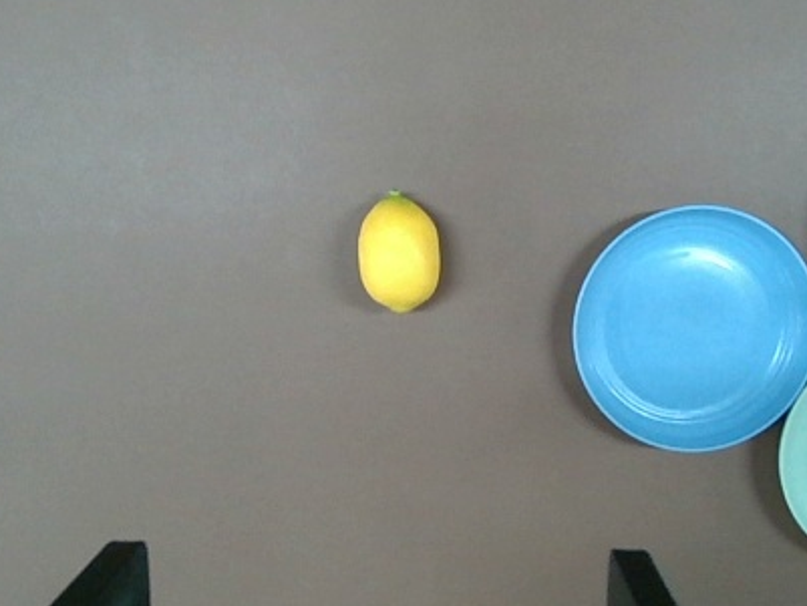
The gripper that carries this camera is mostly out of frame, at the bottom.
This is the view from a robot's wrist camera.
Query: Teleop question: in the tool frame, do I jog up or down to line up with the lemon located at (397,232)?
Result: up
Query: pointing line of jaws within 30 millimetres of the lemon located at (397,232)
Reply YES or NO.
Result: NO
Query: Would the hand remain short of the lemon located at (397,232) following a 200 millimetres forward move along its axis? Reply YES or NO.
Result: YES
